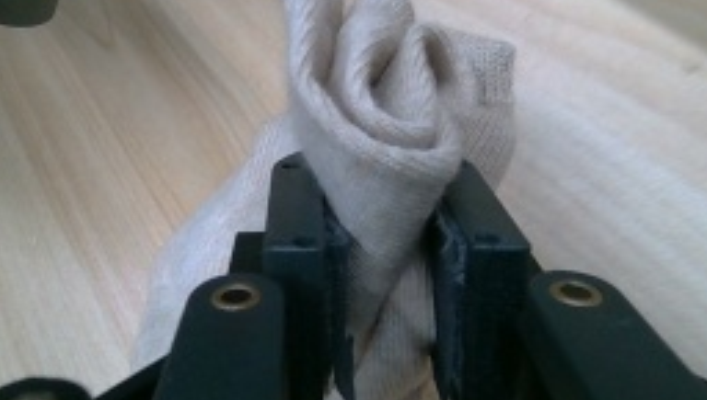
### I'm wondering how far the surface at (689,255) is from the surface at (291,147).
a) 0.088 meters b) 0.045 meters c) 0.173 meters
a

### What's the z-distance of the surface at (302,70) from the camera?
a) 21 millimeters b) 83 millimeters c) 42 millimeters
b

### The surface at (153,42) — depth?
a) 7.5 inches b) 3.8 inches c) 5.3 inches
a

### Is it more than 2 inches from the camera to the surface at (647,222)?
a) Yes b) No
a

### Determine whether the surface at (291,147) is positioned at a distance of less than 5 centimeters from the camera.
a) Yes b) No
b

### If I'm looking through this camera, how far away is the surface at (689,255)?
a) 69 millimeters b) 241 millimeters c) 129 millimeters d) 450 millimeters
c

